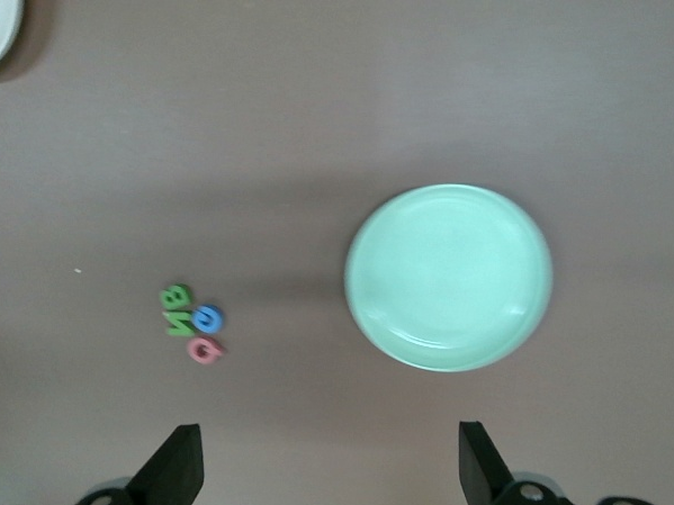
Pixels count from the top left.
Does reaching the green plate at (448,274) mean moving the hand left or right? right
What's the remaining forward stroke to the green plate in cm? 30
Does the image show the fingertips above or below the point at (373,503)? above
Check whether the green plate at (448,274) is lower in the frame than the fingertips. no
